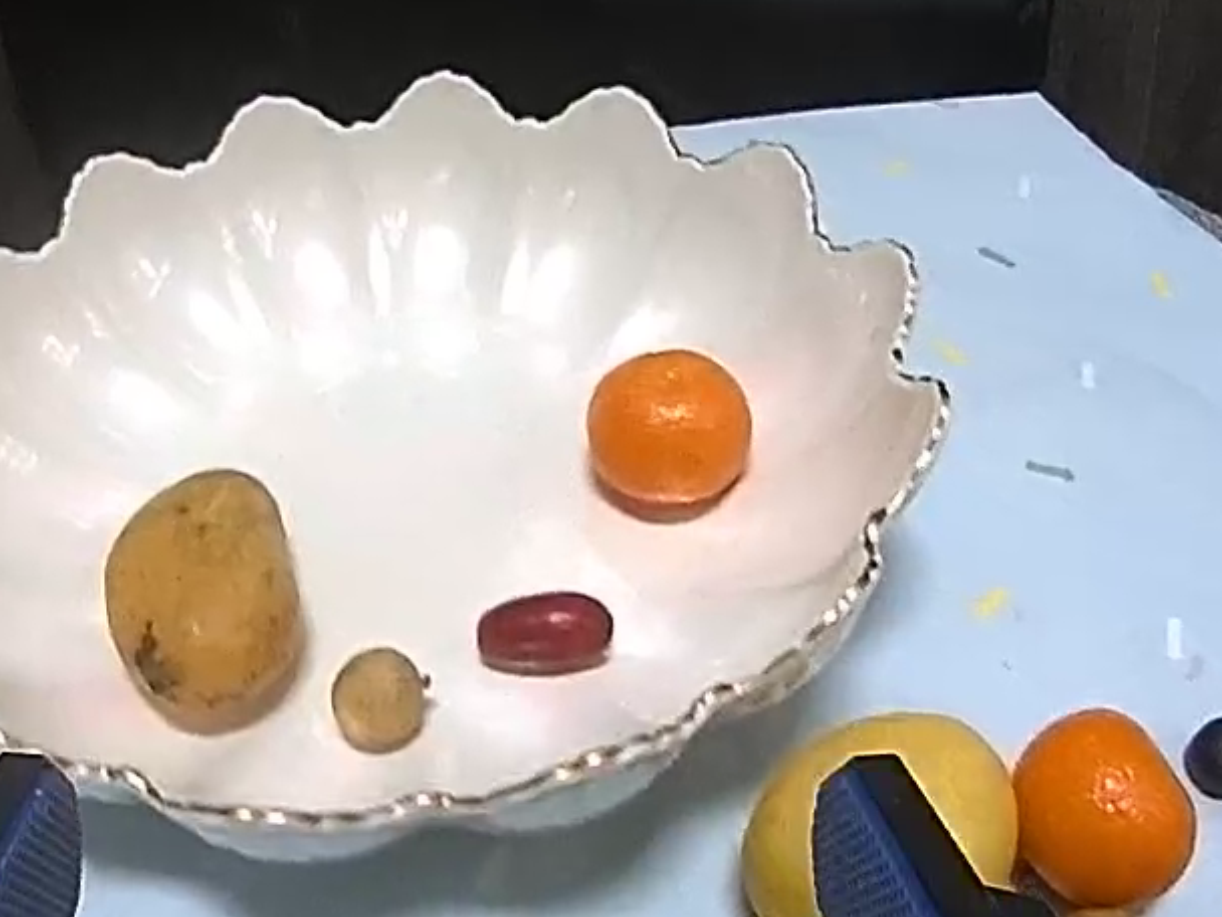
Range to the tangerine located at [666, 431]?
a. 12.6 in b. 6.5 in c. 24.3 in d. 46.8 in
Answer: a
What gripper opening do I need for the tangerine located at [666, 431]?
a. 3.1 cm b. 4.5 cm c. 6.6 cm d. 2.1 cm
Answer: b
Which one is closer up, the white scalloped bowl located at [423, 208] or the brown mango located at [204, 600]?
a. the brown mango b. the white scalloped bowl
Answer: a
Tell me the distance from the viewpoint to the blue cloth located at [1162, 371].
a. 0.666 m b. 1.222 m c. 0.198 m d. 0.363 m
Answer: d
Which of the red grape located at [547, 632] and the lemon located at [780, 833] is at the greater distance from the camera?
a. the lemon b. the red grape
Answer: b
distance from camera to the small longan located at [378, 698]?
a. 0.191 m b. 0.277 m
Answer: b
